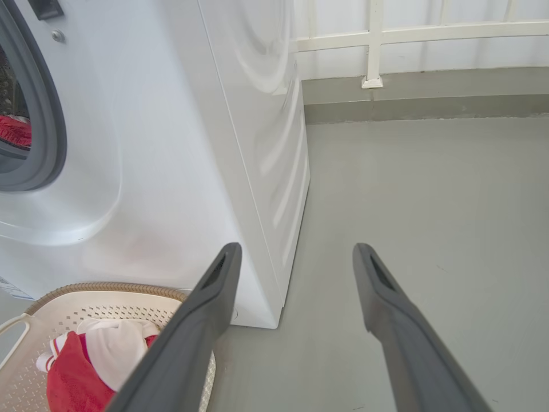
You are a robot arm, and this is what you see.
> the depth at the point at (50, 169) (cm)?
32.3 cm
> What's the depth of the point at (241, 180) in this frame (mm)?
302 mm
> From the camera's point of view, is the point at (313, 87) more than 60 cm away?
yes
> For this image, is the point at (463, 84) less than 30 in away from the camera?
no
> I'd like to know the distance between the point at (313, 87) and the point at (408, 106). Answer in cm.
37.8 cm
